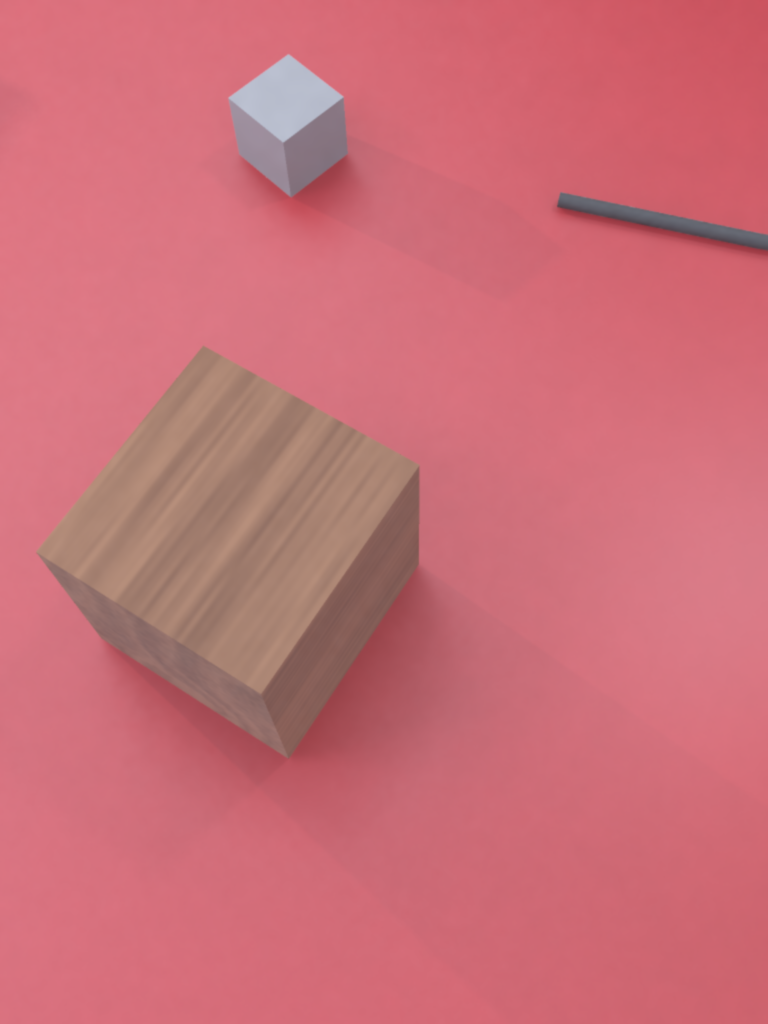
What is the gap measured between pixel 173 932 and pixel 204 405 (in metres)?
0.120

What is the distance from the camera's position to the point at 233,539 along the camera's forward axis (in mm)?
248

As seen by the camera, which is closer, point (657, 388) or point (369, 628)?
point (369, 628)

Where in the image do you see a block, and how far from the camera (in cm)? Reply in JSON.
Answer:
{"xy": [242, 547], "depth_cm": 24.7}

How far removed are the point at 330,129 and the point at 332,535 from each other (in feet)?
0.504

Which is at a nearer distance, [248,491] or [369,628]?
[248,491]

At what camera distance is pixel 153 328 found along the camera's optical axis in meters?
0.338

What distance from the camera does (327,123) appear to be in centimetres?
34.4

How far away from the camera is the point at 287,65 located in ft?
1.136

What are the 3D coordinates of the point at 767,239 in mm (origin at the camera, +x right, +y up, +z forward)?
(110, 78, 340)

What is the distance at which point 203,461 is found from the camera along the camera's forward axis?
0.255 metres

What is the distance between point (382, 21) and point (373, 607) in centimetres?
20.9

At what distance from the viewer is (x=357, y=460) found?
0.255 meters

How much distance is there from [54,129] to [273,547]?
19.4 centimetres

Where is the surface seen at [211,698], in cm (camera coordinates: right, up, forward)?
(-4.0, -4.4, 27.6)

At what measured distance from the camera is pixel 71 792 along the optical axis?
0.929 feet

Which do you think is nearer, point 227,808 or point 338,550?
point 338,550

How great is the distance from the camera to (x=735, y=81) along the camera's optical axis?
371 millimetres
